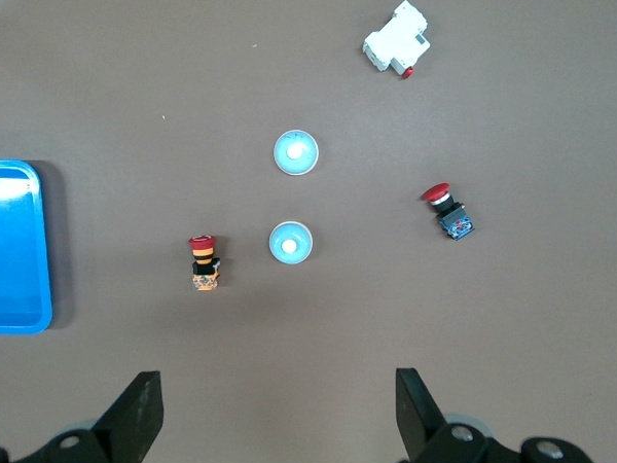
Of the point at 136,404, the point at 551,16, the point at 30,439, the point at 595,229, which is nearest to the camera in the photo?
the point at 136,404

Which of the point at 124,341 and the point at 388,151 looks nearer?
the point at 388,151

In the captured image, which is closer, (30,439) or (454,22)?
(454,22)

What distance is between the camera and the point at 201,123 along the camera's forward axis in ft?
1.90

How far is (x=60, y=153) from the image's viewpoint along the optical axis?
58.9 cm

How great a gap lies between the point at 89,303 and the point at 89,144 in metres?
0.24

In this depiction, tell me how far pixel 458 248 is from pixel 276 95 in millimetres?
347

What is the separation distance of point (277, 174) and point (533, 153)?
1.208ft

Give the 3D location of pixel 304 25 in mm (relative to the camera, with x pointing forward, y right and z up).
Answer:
(555, -5, 289)

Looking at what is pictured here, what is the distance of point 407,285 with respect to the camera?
600mm

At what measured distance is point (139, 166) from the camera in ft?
1.93

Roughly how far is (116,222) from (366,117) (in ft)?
1.33

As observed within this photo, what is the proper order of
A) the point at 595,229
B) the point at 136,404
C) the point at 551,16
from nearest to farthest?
the point at 136,404, the point at 551,16, the point at 595,229

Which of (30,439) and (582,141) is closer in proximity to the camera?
(582,141)

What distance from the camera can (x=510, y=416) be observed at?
0.62 metres

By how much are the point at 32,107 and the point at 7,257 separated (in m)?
0.23

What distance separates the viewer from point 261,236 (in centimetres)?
59.7

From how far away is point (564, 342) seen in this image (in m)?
0.60

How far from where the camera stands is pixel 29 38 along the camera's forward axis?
568 mm

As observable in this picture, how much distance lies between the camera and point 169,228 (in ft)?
1.97

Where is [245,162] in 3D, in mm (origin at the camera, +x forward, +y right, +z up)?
(583, -93, 102)

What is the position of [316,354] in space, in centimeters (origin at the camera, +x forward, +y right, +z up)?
(61.9, 1.2, -19.1)

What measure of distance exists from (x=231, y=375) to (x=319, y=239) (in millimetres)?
258
